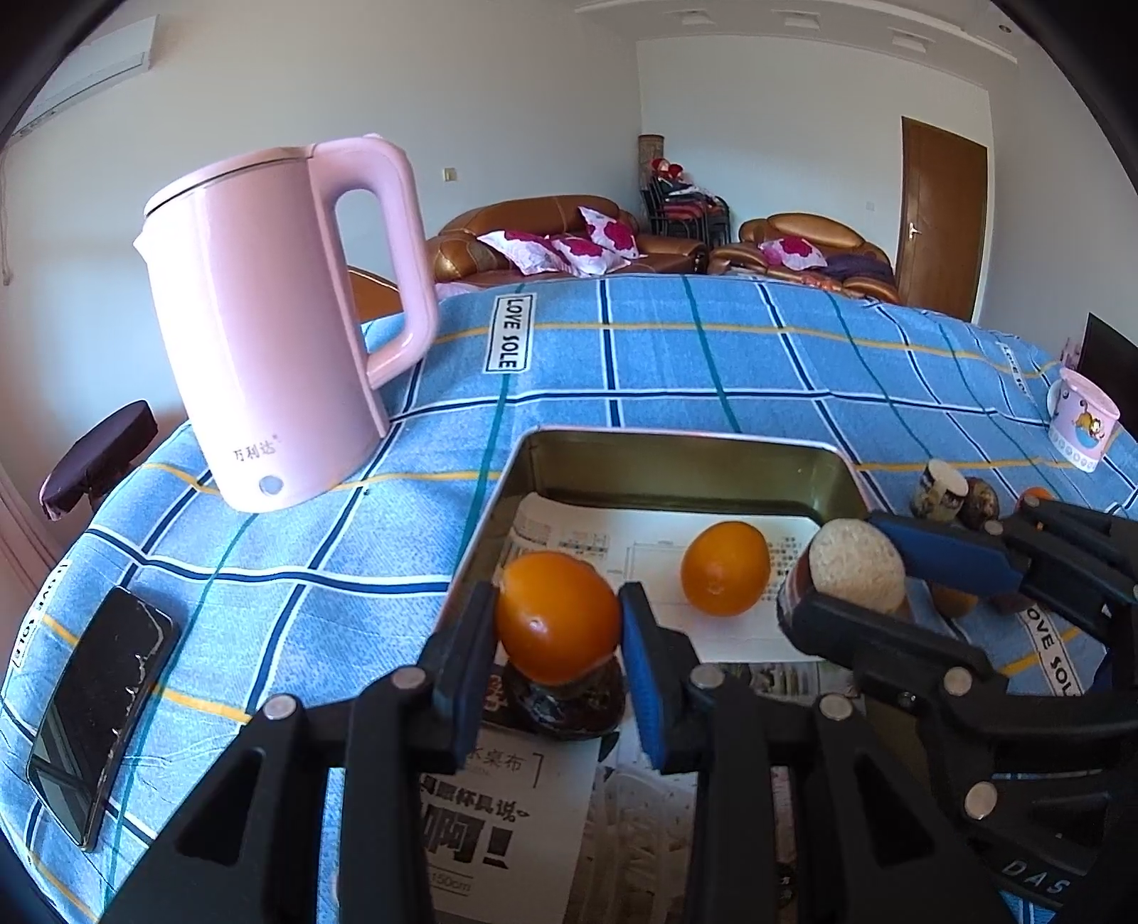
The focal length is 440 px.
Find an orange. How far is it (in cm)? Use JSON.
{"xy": [559, 614], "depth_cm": 10.2}
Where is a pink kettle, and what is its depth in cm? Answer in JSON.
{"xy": [274, 373], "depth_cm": 20.3}
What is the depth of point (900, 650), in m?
0.069
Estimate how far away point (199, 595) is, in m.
0.178
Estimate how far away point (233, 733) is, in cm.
11.6
